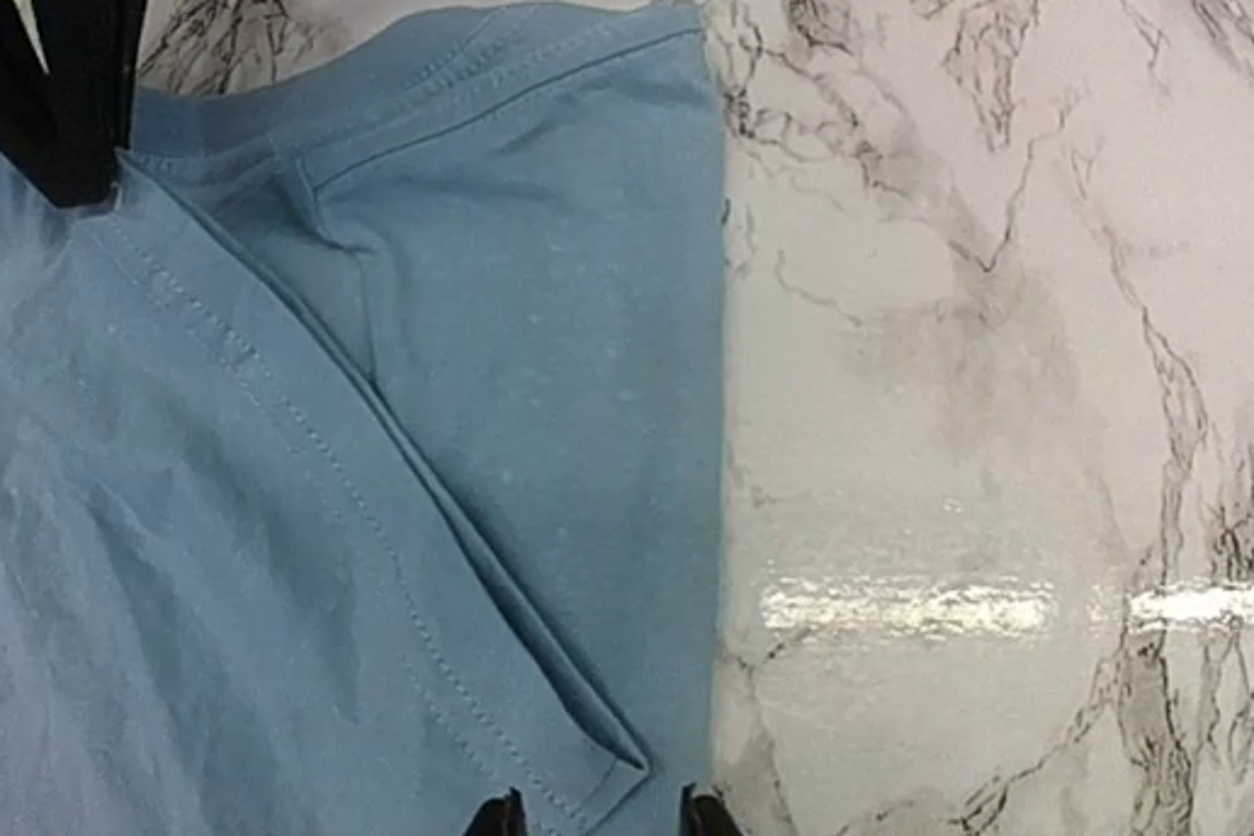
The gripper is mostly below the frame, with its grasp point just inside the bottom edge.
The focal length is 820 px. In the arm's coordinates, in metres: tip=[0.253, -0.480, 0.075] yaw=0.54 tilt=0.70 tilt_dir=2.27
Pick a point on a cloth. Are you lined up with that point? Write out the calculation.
Cloth: pixel (266, 506)
Going straight down, the gripper lands at: (644, 758)
Offset right in the picture ≈ -0.081 m
Offset up in the picture ≈ 0.051 m
Picture right, in the arm's axes = (cos(yaw), sin(yaw)) = (cos(0.54), sin(0.54)) = (0.858, 0.514)
Picture up, in the arm's axes = (-sin(yaw), cos(yaw)) = (-0.514, 0.858)
Move = offset right × picture right + offset up × picture up = -0.081 × (0.858, 0.514) + 0.051 × (-0.514, 0.858) = (-0.096, 0.002) m
Goal = tip + move = (0.253, -0.480) + (-0.096, 0.002) = (0.157, -0.478) m
Distance to move = √((-0.096)² + 0.002²) = 0.096 m
Lined up (within 0.02 m)? 0.096 ≥ 0.02, so no
